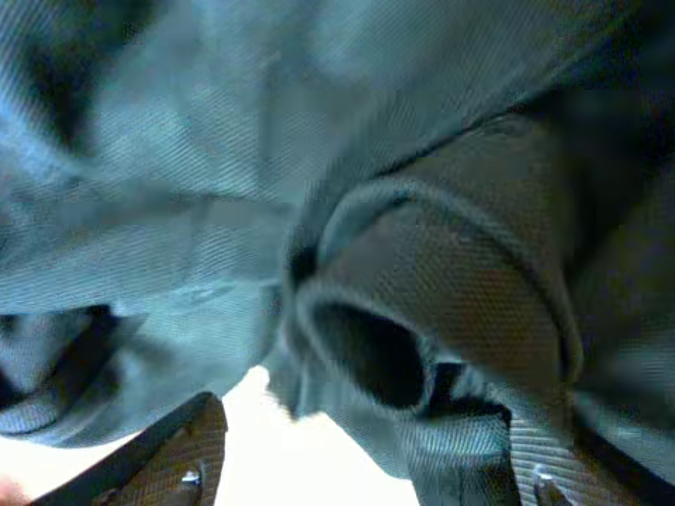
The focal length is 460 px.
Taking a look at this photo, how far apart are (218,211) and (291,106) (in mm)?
29

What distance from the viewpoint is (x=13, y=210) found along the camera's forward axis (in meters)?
0.110

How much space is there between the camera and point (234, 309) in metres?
0.156

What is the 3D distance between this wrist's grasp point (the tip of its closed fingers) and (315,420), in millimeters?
113

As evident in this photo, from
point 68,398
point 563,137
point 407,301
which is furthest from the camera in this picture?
point 68,398

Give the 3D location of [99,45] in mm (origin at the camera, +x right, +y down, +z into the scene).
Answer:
(-48, -42, 94)

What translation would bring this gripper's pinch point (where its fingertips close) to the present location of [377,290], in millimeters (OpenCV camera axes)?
(0, -29, -23)

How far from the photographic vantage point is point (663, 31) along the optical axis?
8.3cm

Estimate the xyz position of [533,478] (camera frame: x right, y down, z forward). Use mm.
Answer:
(36, 41, 81)

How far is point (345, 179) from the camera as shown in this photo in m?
0.092

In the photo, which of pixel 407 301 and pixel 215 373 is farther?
pixel 215 373

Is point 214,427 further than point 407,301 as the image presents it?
Yes

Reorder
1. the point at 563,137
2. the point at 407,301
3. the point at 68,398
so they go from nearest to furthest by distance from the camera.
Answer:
the point at 407,301, the point at 563,137, the point at 68,398

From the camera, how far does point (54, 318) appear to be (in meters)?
0.145

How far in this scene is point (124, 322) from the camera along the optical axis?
0.168 m

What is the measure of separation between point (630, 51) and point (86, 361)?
0.589 feet

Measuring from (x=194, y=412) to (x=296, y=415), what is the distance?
127 millimetres

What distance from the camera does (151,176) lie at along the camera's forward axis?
0.341ft

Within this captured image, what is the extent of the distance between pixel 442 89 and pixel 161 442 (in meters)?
0.078

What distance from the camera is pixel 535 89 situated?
0.086m

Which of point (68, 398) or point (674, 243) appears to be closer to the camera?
point (674, 243)

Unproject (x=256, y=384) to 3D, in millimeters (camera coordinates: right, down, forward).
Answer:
(-35, 58, 204)

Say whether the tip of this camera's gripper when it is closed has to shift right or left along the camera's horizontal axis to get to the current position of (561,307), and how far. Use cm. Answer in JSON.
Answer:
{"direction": "right", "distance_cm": 3.2}

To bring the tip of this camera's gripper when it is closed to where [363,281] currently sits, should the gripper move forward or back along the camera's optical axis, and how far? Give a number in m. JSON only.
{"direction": "back", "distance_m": 0.021}

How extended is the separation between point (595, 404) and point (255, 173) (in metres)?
0.100

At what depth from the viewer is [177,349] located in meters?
0.170

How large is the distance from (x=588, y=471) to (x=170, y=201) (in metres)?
0.095
